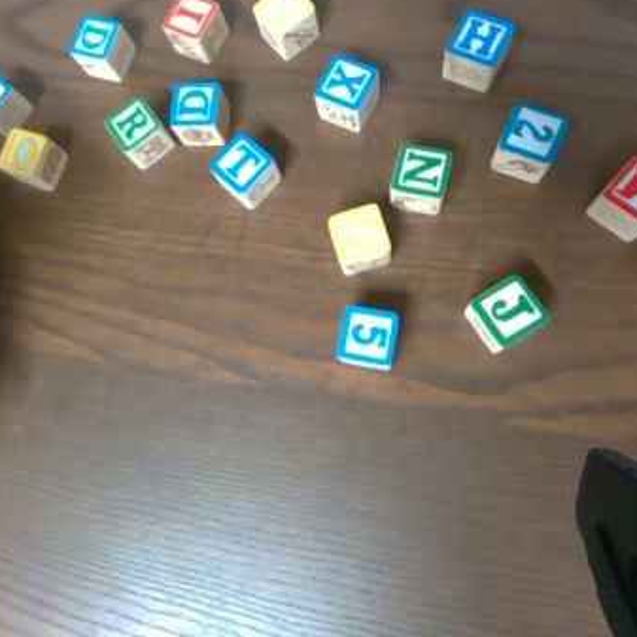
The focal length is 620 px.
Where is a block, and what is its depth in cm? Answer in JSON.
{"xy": [244, 167], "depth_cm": 37.4}
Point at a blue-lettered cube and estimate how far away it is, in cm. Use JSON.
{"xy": [344, 91], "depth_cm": 37.0}
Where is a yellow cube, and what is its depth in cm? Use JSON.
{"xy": [358, 223], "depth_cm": 35.2}
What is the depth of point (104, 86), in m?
0.444
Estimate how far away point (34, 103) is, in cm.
45.4
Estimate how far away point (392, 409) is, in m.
0.358
